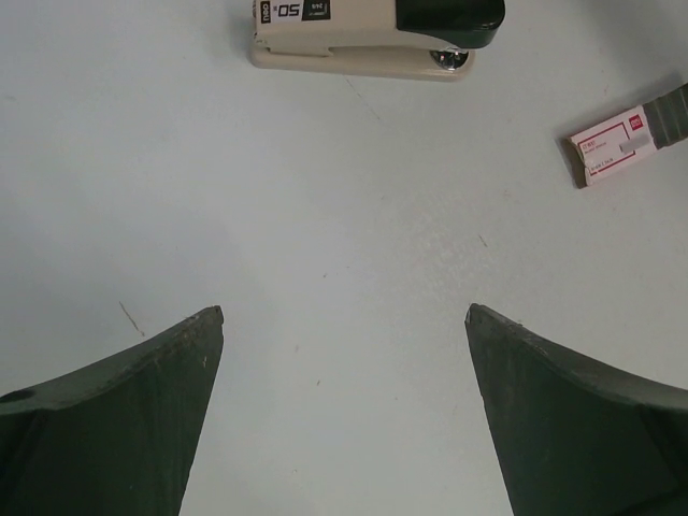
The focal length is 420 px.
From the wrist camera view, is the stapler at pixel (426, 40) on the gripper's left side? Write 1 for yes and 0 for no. 0
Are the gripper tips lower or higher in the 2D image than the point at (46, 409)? higher
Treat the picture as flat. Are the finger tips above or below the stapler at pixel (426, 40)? below
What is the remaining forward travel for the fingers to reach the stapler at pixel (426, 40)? roughly 18 centimeters
